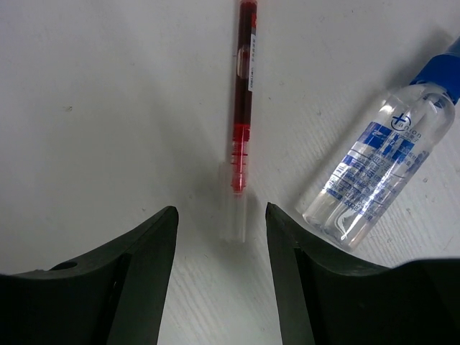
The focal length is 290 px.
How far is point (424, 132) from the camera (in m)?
0.139
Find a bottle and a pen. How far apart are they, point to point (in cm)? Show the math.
Bottle: at (415, 116), depth: about 13.8 cm
Pen: at (237, 200), depth: about 16.5 cm
Difference across the image: about 9.7 cm
Depth difference = 16.5 - 13.8 = 2.7 cm
Straight-line distance = sqrt(difference across the image^2 + depth difference^2) = sqrt(9.7^2 + 2.7^2) = 10.1 cm
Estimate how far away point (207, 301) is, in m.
0.171
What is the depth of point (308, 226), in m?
0.165
